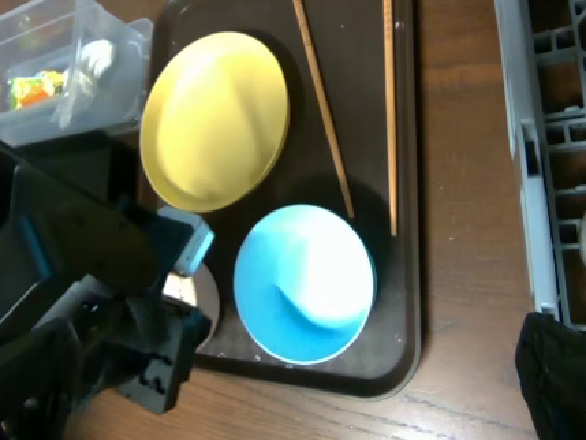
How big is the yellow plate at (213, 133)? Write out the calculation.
Physical span ≈ 17.9 cm
Edge pixels: (213, 34), (213, 209)
Span in the image = 209 − 34 = 175 px
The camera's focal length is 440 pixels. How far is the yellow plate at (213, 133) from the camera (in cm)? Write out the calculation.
Depth = focal length × physical span / span in the image = 440 × 17.9 / 175 = 45.0 cm
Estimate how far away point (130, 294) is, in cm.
22.0
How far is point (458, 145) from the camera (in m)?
0.341
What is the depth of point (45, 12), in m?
0.505
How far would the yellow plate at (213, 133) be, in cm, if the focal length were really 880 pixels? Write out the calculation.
Depth = focal length × physical span / span in the image = 880 × 17.9 / 175 = 90.0 cm
